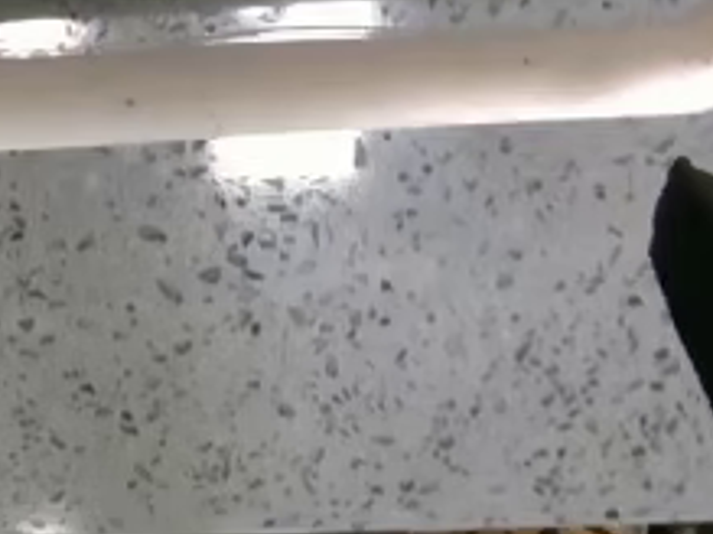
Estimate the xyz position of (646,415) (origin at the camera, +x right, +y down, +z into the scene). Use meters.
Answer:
(0.059, 0.031, 0.232)

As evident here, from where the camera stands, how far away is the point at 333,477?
0.227m

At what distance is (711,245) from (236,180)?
9.2cm

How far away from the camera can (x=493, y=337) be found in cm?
21.3

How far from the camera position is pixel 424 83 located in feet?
0.478

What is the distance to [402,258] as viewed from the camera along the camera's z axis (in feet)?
0.656

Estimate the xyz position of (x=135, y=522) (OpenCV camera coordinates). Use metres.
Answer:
(-0.048, 0.056, 0.226)

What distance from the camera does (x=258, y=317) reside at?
20.2 centimetres

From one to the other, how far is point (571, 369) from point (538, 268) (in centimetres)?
2.7

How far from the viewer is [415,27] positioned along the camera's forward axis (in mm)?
176

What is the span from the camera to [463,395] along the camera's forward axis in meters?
0.221

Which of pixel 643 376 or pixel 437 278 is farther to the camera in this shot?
pixel 643 376

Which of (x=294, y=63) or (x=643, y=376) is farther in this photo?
(x=643, y=376)

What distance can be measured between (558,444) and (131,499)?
3.60 inches

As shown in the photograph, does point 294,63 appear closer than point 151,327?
Yes

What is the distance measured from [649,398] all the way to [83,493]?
12.0cm

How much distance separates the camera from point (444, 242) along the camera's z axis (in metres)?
0.200

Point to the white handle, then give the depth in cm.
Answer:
(255, 83), 14.3 cm
